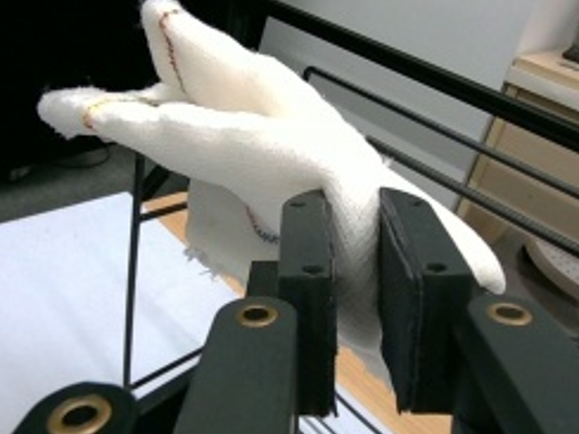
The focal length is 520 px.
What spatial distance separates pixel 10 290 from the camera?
18.06 inches

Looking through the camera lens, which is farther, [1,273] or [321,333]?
[1,273]

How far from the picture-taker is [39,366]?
402 mm

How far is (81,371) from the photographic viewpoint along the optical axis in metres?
0.406

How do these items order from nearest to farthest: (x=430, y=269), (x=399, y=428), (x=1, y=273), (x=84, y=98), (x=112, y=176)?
(x=430, y=269) → (x=84, y=98) → (x=399, y=428) → (x=1, y=273) → (x=112, y=176)

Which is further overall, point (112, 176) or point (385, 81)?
point (112, 176)

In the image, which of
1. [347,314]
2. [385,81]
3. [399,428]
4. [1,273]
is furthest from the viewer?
[385,81]

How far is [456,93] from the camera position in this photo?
3.376ft

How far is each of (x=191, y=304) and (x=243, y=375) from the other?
0.447 metres

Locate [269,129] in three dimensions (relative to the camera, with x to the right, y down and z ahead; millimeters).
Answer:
(-4, -18, 106)

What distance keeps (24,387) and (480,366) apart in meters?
0.403

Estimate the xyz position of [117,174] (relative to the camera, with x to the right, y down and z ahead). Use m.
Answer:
(-0.623, -0.157, 1.890)

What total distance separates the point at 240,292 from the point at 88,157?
63.31 inches

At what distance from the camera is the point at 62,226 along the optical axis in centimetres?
54.6

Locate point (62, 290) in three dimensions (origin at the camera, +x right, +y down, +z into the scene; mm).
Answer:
(-203, 66, 471)

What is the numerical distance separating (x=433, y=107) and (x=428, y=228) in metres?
1.424

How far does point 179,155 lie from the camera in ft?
0.374

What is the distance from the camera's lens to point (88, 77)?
155.0cm

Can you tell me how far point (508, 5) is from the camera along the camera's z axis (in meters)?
1.185

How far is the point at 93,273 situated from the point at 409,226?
1.538 feet

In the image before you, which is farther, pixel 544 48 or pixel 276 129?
pixel 544 48

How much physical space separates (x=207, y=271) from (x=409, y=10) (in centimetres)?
111.0

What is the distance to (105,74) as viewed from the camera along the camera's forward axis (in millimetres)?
1566
